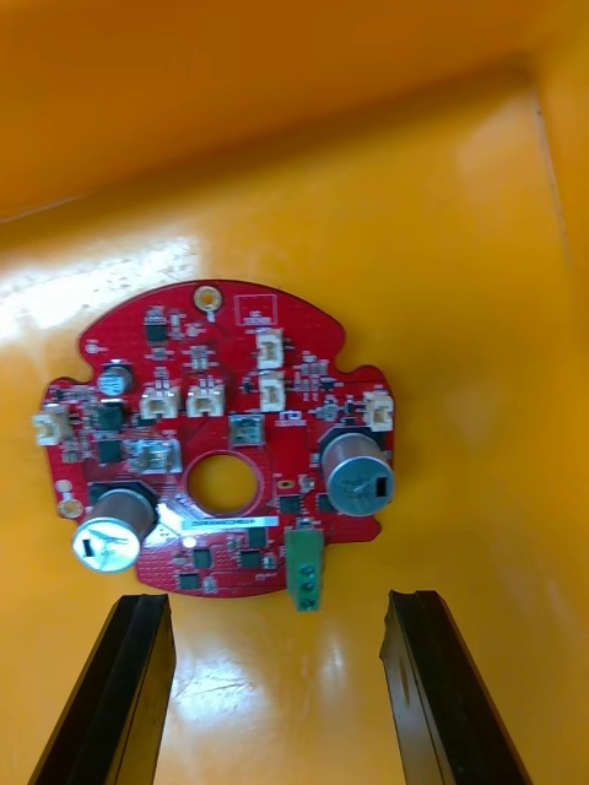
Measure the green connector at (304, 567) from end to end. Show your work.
Physical size ≈ 2.0 cm
Edges: (304, 530), (304, 611)
Apparent size = 611 − 530 = 81 px
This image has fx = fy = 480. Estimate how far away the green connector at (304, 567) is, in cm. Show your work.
Depth = focal length × physical size / apparent size = 480 × 2.0 / 81 = 11.9 cm
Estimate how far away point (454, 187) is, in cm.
12.6
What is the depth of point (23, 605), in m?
0.139
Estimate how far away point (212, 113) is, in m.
0.110
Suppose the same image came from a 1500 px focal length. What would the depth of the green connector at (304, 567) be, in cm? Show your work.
Depth = focal length × physical size / apparent size = 1500 × 2.0 / 81 = 37.0 cm
